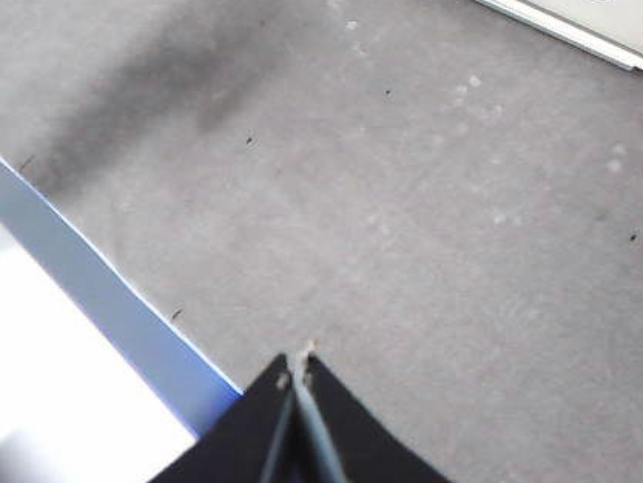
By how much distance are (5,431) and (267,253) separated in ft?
0.776

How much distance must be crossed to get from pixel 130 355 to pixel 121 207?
0.131 metres

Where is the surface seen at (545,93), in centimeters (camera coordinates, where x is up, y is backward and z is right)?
(11.3, -53.6, 17.0)

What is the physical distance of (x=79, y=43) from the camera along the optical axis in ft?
2.189

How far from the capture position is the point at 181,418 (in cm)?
49.3

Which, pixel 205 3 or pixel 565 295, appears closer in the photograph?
pixel 565 295

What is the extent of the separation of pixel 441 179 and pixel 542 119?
87 millimetres

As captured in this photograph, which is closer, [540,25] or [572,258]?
[572,258]

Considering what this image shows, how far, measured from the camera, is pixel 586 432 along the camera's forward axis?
43.6 cm

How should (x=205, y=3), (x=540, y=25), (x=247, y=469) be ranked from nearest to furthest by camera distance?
(x=247, y=469)
(x=540, y=25)
(x=205, y=3)

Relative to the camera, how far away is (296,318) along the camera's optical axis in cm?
50.7

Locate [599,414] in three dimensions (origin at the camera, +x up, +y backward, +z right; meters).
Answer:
(-0.107, -0.438, 0.171)

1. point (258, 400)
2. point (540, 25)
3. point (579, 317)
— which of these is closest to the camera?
point (258, 400)

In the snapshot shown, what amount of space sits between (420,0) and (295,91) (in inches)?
5.22

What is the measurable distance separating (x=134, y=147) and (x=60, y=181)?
0.072 meters

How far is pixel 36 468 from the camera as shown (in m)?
0.499

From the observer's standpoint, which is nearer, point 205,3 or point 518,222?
point 518,222

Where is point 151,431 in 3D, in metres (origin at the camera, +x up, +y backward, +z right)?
(-0.135, -0.493, -0.121)

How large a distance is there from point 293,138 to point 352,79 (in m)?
0.070

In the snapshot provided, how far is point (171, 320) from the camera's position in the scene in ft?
1.731

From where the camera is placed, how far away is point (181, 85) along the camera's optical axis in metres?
0.619

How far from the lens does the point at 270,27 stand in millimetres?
624

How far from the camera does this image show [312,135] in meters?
0.568
